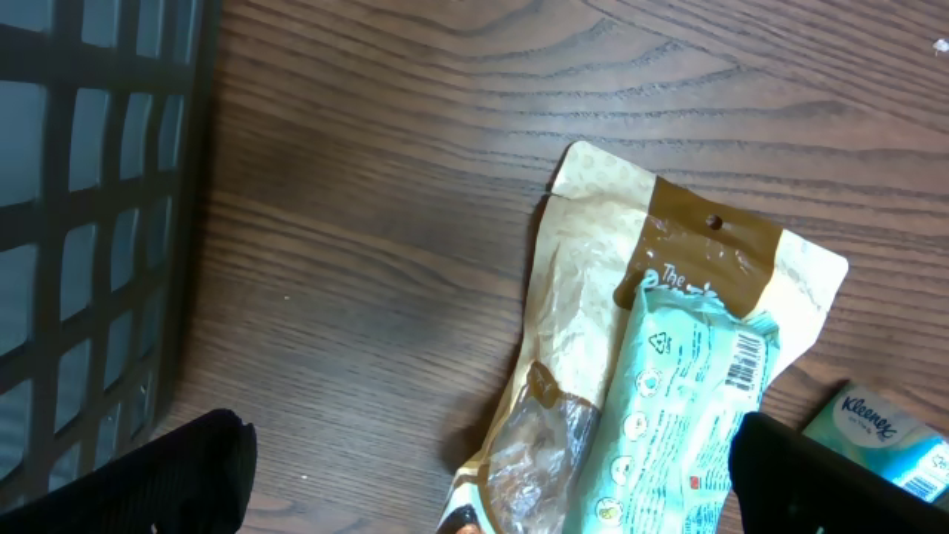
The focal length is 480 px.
The teal tissue packet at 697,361 is out of line with the gripper, and to fix that it must be moved in the image to the left.
Toward the snack bag at 633,232, the teal tissue packet must move in the image in this vertical direction: up.
The vertical direction in the picture that takes the snack bag at 633,232 to the barcode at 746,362 is down.
Horizontal centring requires the snack bag at 633,232 to move toward the left.
